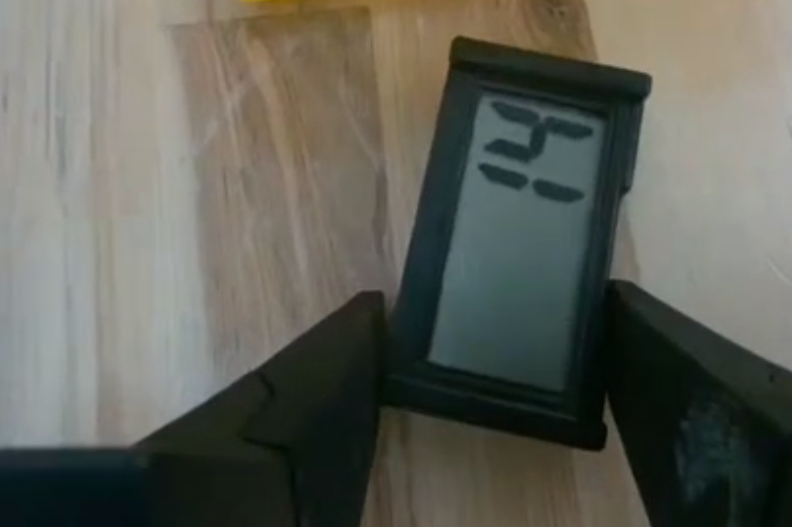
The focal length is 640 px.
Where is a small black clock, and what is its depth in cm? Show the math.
Location: (498, 328)
Opposite edges: (489, 425), (561, 60)
Span in the image = √((561 - 489)² + (425 - 60)²) = 372 px
Actual span ≈ 6.0 cm
Depth = focal length × actual span / span in the image = 640 × 6.0 / 372 = 10.3 cm
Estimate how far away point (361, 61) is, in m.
0.13
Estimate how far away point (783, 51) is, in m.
0.13
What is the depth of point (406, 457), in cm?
10.7
